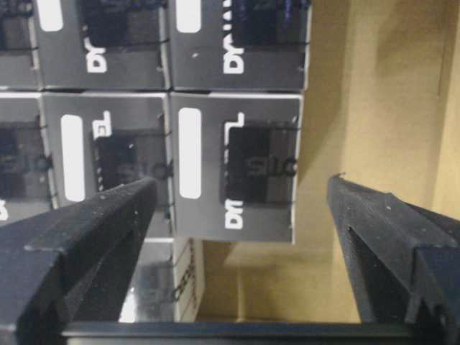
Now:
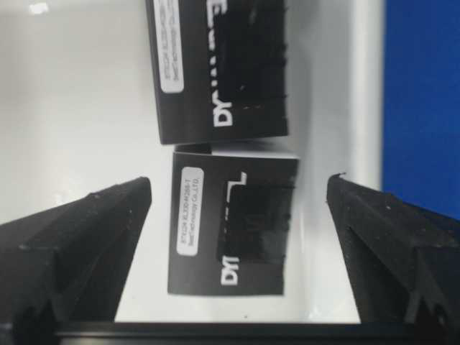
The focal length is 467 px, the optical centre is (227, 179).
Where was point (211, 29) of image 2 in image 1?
out of view
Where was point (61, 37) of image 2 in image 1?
out of view
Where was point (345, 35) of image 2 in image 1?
out of view
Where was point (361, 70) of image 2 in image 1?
out of view
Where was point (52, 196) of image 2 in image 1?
out of view
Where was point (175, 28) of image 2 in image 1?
out of view
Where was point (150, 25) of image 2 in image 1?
out of view
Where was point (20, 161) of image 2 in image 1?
out of view
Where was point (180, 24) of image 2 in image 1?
out of view
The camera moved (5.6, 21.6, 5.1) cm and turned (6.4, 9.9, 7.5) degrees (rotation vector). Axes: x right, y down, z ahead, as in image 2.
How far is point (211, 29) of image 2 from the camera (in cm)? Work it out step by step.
In image 1: out of view, so can't triangulate
Estimated depth ≈ 16.2 cm
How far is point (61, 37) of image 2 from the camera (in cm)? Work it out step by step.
In image 1: out of view, so can't triangulate
Estimated depth ≈ 20.5 cm
